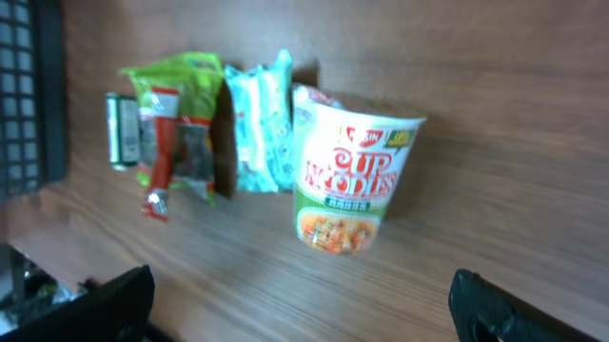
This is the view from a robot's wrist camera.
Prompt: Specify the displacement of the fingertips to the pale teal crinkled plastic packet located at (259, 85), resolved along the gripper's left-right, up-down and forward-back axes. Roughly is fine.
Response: left by 4 cm, up by 2 cm, forward by 22 cm

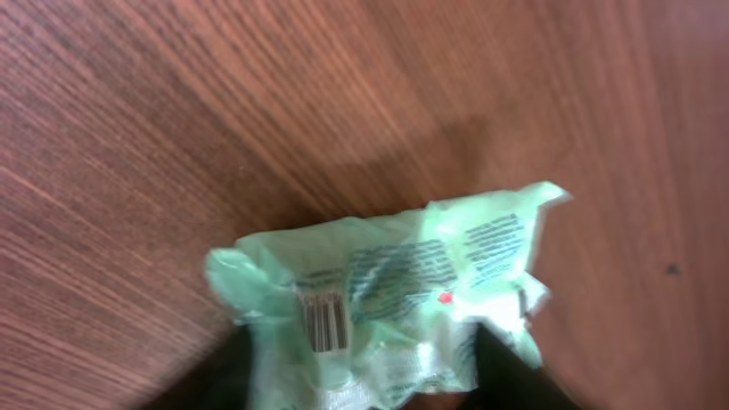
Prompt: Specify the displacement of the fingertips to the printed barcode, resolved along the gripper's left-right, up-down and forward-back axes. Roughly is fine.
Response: left by 1 cm, up by 0 cm, forward by 1 cm

